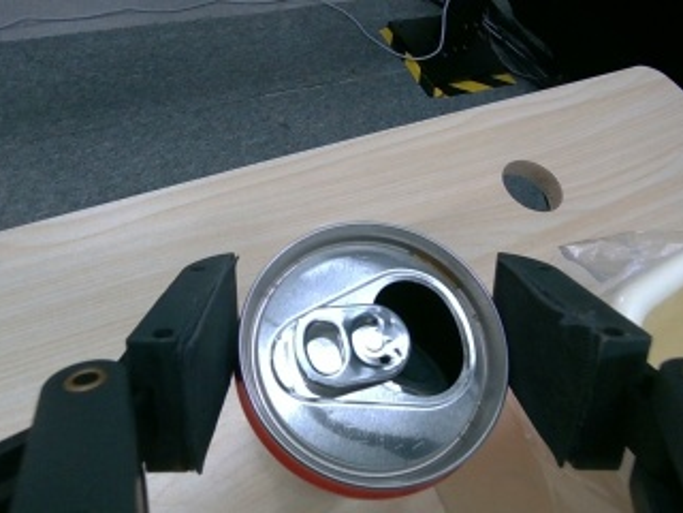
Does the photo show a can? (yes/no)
Yes.
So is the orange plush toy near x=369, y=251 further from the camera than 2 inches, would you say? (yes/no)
I don't see any orange plush toy in this image.
